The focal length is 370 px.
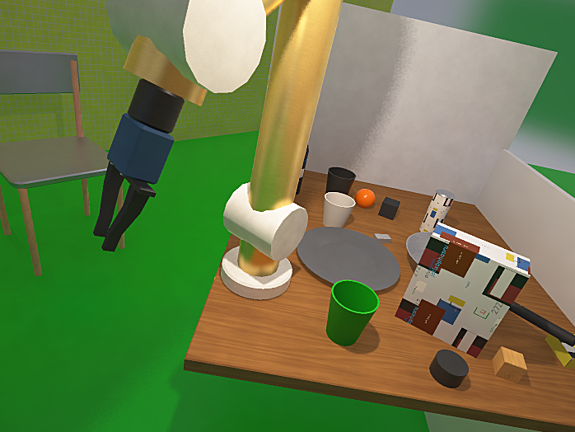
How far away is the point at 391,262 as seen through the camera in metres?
0.887

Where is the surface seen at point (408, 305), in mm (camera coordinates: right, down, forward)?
(236, 175, 718)

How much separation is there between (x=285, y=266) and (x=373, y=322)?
0.205 metres

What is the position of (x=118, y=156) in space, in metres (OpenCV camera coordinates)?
(-0.180, -0.063, 0.402)

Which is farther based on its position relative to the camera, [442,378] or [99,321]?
[99,321]

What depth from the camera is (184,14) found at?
1.050ft

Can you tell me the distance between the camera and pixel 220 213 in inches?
95.37

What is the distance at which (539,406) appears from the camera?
61.3 cm

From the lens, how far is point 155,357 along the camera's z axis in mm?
1410

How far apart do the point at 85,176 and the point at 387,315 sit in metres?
1.419

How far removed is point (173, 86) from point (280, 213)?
0.315 m

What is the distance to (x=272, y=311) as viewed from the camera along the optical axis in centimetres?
69.1

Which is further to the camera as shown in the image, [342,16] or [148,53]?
[342,16]

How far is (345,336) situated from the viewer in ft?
2.077

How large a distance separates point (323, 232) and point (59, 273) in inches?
53.78

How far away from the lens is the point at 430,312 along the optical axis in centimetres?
69.8

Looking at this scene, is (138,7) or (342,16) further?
(342,16)
